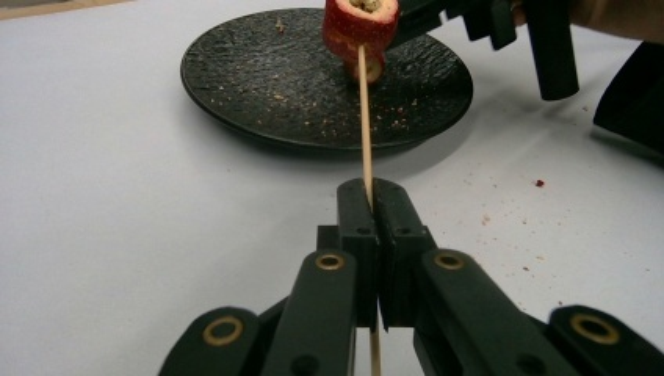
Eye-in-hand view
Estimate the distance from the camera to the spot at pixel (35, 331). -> 12.7 centimeters
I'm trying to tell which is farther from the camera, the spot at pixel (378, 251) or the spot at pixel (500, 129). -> the spot at pixel (500, 129)
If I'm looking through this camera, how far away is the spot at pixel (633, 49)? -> 36.8 centimeters
